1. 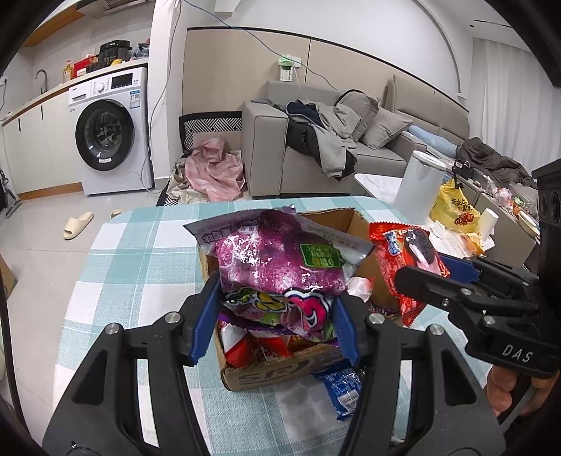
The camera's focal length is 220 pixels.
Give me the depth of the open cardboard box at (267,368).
13.3 cm

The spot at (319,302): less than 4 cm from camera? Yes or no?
no

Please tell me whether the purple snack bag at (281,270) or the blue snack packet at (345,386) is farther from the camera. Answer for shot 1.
the blue snack packet

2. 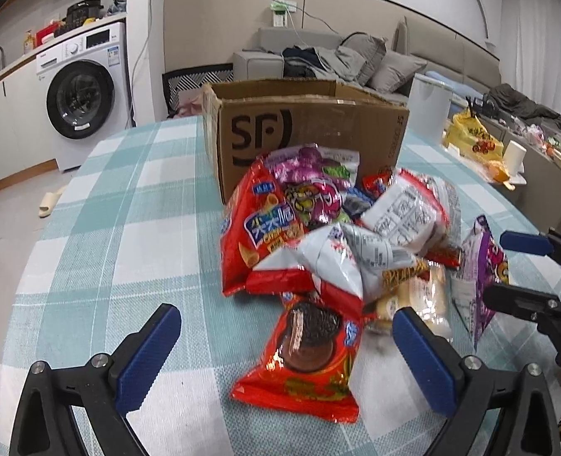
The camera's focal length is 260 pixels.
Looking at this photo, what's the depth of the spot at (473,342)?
17.2 cm

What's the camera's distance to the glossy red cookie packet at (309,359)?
13.8 cm

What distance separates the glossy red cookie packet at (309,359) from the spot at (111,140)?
61.3 cm

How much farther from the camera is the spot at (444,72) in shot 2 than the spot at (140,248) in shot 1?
177.8 cm

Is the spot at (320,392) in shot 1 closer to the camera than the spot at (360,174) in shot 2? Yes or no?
yes

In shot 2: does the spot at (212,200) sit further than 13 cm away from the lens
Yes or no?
yes

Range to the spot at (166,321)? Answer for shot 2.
9.3 cm

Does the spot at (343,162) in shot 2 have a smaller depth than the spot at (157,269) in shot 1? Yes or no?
yes

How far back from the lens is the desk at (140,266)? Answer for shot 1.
33.0 cm

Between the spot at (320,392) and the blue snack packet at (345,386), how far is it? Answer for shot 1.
4.3 cm

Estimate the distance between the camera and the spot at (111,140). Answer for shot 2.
48.3 cm

